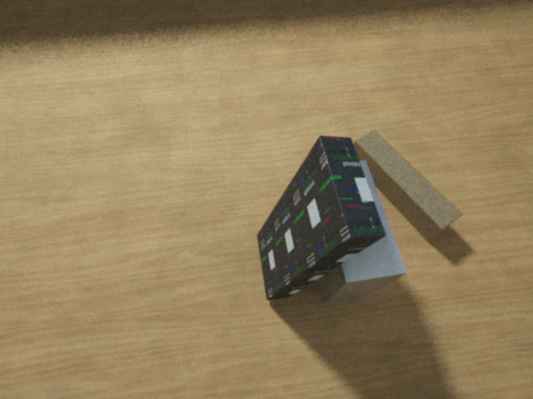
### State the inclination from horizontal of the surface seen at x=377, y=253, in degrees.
0

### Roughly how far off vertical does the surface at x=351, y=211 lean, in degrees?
74

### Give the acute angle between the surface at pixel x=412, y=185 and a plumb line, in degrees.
90

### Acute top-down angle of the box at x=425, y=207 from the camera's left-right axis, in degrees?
57

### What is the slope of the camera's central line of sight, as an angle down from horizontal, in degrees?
63

